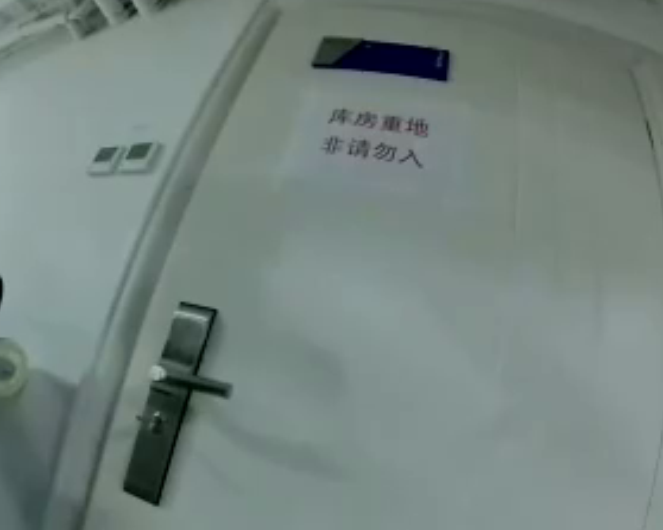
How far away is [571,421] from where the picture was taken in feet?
1.450

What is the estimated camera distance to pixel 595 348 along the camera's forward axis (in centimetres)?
48.8

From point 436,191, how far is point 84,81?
1135 millimetres

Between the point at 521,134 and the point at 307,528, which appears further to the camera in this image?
the point at 521,134

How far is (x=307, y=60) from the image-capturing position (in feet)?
2.621

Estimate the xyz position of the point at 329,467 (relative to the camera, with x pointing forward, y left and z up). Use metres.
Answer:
(0.434, -0.003, -0.269)

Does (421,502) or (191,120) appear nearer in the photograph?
(421,502)

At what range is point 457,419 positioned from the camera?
454mm

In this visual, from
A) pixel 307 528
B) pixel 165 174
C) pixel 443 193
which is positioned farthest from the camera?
pixel 165 174

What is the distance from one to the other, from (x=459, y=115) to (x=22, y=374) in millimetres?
1003

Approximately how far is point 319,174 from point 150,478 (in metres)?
0.578

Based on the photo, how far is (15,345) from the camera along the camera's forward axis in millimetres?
555

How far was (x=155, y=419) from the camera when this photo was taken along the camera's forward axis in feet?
1.541

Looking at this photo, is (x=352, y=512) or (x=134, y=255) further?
(x=134, y=255)

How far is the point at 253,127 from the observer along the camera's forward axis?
721mm

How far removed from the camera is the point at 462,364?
19.20 inches

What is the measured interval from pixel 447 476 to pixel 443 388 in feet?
0.396

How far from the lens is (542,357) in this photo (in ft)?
1.593

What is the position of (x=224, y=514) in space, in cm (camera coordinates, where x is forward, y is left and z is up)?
(40.8, 14.7, -34.9)

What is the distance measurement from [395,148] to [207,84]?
0.495m

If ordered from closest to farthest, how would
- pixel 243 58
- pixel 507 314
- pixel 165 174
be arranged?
1. pixel 507 314
2. pixel 165 174
3. pixel 243 58

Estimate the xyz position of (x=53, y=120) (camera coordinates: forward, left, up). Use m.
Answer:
(0.956, 0.830, 0.517)

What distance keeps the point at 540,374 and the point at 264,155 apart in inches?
22.98
